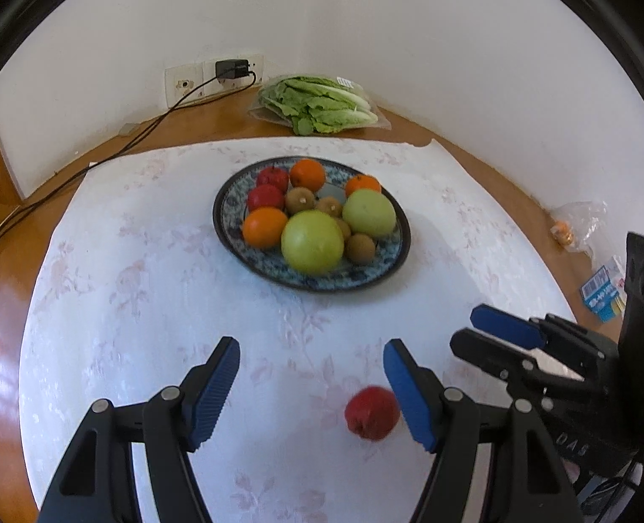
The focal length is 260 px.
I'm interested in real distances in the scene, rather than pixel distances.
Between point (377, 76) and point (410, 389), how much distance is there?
2.286 ft

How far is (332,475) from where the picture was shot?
113mm

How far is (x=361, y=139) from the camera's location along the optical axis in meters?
0.40

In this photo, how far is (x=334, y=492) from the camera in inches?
4.16

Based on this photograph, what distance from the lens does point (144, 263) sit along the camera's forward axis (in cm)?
17.5

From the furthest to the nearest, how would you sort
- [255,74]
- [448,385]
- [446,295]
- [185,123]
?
[255,74]
[185,123]
[446,295]
[448,385]

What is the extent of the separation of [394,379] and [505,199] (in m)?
0.49

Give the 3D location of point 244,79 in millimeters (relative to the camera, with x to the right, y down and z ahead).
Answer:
(-179, -443, 495)

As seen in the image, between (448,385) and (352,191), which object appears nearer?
(448,385)

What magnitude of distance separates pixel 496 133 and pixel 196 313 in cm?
67.4

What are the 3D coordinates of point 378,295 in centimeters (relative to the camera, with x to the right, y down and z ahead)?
(4.5, 2.6, 20.1)

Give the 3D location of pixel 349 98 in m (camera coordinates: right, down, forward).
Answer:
(0.049, -0.280, 0.382)

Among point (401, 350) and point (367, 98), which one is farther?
point (367, 98)

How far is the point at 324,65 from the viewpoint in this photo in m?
0.57

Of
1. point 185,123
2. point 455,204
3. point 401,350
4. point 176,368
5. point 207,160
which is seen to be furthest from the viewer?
point 185,123

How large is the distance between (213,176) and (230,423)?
0.24 m

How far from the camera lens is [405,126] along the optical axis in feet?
1.69

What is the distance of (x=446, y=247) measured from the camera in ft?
0.85

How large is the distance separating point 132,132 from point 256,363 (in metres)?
0.45

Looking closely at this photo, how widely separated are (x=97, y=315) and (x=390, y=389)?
219 millimetres

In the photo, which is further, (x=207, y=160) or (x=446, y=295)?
(x=207, y=160)

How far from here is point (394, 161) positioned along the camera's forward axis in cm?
36.1

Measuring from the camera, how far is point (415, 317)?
195mm
